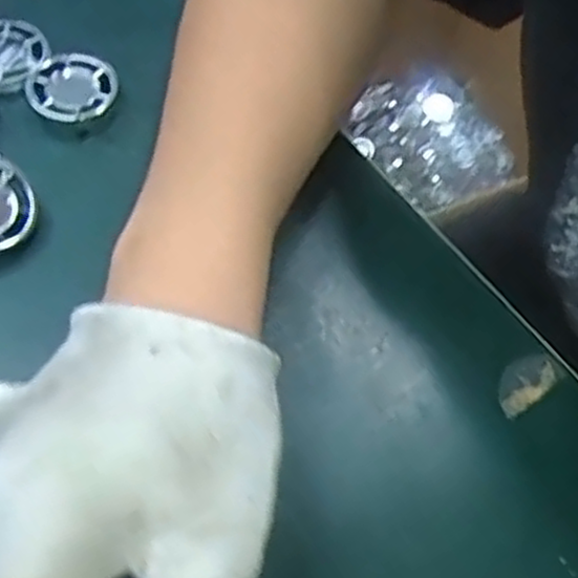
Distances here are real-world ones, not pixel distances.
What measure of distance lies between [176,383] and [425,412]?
0.122 metres

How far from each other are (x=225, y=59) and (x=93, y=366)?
0.454 ft

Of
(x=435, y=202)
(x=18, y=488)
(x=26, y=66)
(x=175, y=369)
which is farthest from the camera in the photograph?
(x=435, y=202)

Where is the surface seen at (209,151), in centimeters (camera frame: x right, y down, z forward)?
(-2.7, -4.6, 27.9)

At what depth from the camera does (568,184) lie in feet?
1.121

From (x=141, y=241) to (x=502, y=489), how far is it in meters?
0.164

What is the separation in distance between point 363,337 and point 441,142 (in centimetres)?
108.4

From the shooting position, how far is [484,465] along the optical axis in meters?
0.314

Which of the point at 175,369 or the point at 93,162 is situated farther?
the point at 93,162

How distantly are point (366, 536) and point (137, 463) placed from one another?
0.426 ft

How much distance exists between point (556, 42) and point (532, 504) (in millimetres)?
177

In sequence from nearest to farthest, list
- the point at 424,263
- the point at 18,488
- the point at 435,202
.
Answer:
the point at 18,488 → the point at 424,263 → the point at 435,202

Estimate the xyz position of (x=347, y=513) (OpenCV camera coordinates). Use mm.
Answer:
(22, 83, 308)

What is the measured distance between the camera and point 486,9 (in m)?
0.402

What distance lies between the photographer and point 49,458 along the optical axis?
0.207m

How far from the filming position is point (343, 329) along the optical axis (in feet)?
1.069

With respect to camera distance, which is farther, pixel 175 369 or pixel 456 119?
pixel 456 119

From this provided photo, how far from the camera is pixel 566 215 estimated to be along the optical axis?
34.8 cm

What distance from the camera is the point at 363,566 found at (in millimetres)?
308

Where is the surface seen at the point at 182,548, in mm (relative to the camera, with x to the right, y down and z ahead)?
(-27, 65, 207)

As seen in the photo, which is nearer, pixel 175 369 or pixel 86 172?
pixel 175 369

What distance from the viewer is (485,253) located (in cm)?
50.8

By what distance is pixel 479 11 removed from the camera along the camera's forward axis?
1.323 ft
